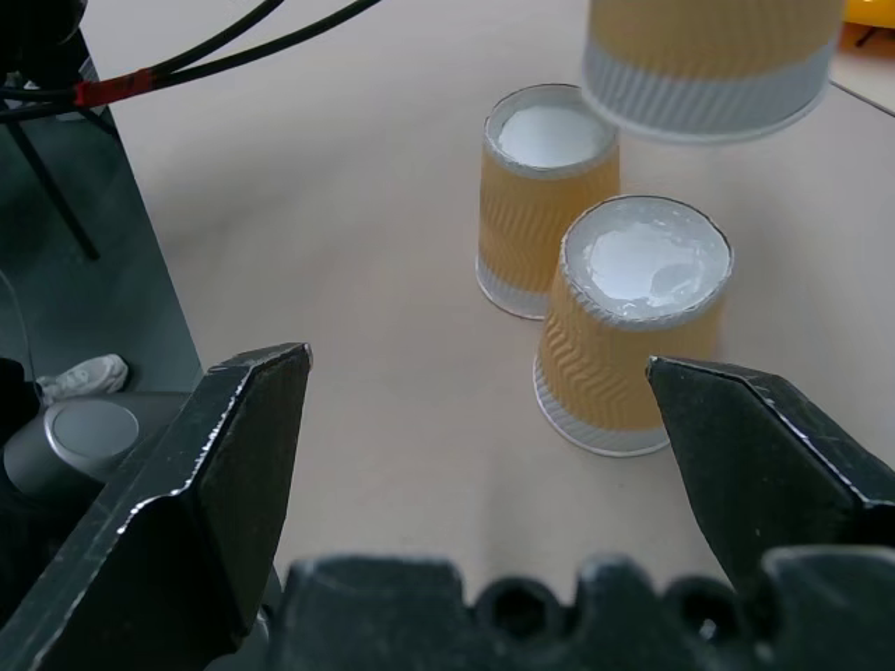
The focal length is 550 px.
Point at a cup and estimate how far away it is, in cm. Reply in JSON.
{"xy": [645, 269], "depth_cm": 17.0}
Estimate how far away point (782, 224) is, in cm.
27.0
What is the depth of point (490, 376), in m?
0.25
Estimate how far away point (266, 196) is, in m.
0.34
